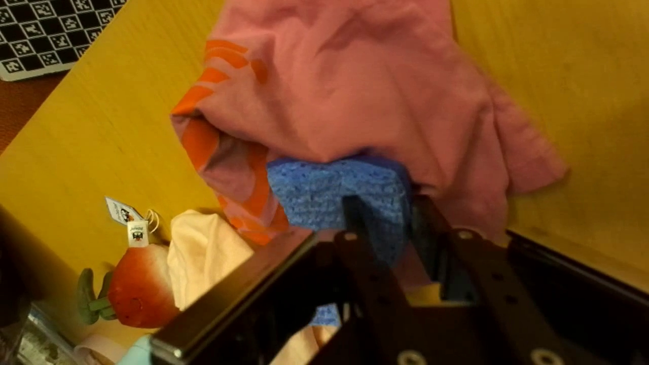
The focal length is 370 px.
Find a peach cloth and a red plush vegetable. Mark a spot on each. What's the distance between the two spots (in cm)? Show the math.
Peach cloth: at (338, 79), depth ~ 17.3 cm
Red plush vegetable: at (140, 294), depth ~ 33.9 cm
Gap in the image plane ~ 23.0 cm
Depth gap = 33.9 - 17.3 = 16.6 cm
Straight-line distance = sqrt(gap in the image plane**2 + depth gap**2) = sqrt(23.0**2 + 16.6**2) = 28.4 cm
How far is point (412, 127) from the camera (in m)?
0.168
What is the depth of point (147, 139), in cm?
31.6
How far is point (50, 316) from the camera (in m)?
0.674
